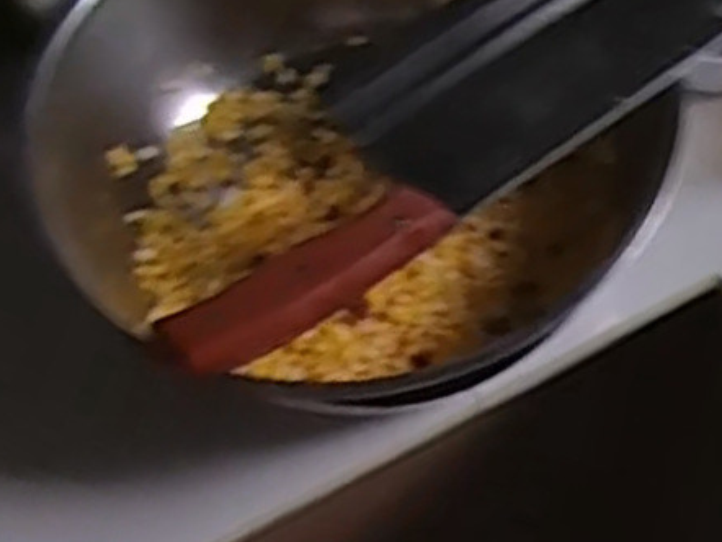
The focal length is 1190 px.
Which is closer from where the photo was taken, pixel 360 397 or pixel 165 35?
pixel 360 397

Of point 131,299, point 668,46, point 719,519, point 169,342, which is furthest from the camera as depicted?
point 719,519

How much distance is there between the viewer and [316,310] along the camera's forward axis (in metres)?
0.488

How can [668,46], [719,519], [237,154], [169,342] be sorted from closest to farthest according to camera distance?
[169,342] < [668,46] < [237,154] < [719,519]

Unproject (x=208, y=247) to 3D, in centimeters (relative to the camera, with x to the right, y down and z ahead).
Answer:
(-7.9, -1.2, 63.1)

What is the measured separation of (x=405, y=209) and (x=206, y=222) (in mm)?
183

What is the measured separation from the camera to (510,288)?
58.4cm

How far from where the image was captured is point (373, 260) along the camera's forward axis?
0.488m

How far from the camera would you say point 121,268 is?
610 millimetres

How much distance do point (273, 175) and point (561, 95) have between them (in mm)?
178

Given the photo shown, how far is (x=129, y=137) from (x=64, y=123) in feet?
0.154

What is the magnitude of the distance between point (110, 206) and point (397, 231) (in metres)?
0.197

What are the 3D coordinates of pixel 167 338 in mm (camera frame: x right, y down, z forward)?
(-76, 27, 479)

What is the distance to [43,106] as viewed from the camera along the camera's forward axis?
0.592 m

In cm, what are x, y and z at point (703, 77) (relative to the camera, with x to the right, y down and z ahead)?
(16.5, -9.3, 56.2)

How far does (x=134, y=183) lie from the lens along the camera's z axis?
2.126ft

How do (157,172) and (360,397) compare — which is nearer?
(360,397)

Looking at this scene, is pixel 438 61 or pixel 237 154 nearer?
pixel 438 61

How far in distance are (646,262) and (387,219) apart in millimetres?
201

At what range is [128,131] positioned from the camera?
0.642m

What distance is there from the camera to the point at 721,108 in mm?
623

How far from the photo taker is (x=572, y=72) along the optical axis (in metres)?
0.539

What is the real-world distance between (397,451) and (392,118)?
16.6 cm
